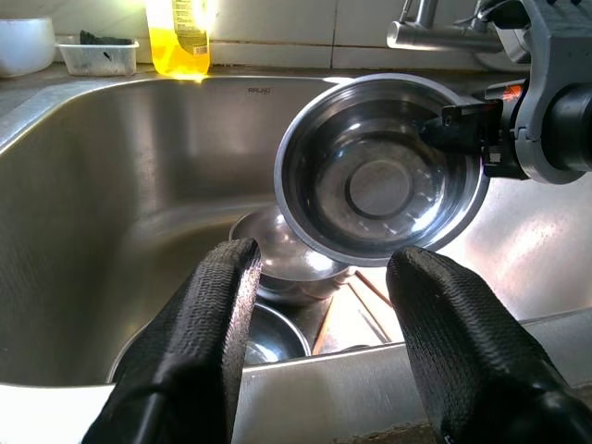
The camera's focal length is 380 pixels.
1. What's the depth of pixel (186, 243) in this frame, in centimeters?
approx. 47.9 cm
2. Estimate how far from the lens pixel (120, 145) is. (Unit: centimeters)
approx. 41.8 cm
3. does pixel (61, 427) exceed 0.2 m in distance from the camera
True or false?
false
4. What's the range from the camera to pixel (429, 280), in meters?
approx. 0.078 m
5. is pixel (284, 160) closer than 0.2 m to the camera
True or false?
false
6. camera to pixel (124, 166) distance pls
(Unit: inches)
approx. 16.7 in
